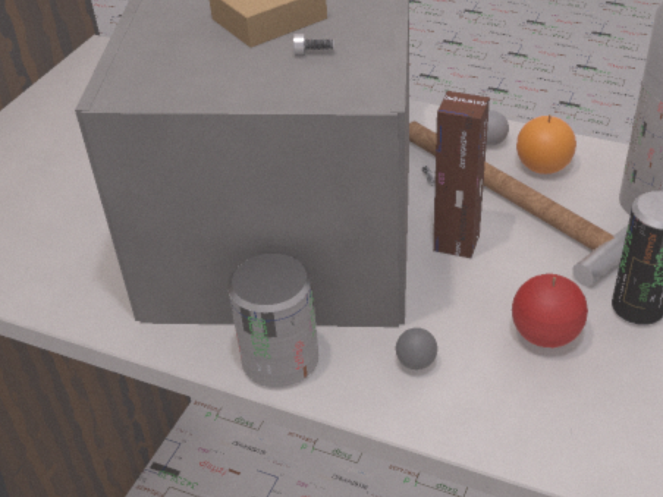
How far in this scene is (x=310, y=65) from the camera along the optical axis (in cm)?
81.7

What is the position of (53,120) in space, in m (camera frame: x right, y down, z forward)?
(-0.359, -0.165, 1.226)

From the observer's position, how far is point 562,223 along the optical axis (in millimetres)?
997

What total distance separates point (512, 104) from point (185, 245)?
203.7cm

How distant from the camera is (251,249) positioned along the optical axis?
2.843 ft

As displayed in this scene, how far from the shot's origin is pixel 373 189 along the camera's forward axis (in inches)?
31.79

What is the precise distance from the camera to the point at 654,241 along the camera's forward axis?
32.60 inches

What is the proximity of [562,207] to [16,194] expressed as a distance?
63.1 cm

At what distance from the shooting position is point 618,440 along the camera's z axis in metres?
0.807

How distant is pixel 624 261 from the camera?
0.873m

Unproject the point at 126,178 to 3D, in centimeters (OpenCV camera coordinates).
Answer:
(-17.8, -6.1, 82.0)

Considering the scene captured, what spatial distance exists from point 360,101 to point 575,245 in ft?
1.153

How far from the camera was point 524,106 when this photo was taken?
107.69 inches

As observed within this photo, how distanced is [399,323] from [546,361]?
0.486 ft

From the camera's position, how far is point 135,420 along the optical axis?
1.780m

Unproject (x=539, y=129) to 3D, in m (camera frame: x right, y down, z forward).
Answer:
(0.237, -0.136, 1.055)
